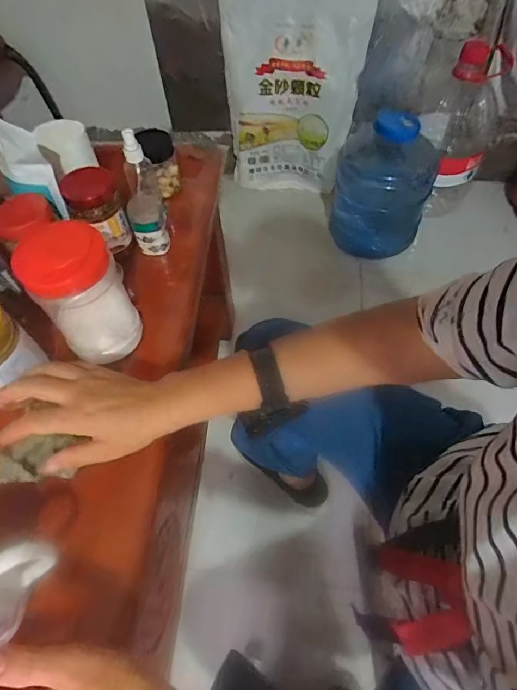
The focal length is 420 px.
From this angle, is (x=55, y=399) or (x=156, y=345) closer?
(x=55, y=399)

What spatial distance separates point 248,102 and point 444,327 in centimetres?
114.4

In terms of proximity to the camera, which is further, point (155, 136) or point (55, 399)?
point (155, 136)

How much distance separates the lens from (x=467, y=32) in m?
1.060

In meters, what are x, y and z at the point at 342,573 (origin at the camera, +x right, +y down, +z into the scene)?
(0.158, 0.433, 0.792)

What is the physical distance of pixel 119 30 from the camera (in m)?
1.213

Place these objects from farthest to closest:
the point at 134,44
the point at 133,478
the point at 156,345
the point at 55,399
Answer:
the point at 134,44 > the point at 156,345 > the point at 133,478 > the point at 55,399

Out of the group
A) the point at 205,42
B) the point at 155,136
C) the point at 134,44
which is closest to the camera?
the point at 155,136

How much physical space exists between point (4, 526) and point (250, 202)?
1162 mm

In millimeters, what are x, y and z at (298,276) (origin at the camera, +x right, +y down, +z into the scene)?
(125, -214, 1308)

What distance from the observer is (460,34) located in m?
1.060

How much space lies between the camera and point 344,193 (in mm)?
1076

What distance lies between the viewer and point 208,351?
923 millimetres

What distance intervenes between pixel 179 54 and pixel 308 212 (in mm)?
581

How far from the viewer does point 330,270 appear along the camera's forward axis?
1.336 m

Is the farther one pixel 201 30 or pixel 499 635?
pixel 201 30

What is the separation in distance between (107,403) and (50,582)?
181mm

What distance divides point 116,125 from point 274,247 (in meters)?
0.840

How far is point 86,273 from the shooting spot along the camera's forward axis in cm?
41.4

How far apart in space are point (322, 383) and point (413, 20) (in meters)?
1.175

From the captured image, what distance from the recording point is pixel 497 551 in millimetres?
282

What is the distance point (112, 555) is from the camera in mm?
420

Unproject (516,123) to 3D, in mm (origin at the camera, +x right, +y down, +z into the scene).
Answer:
(739, -634, 1197)
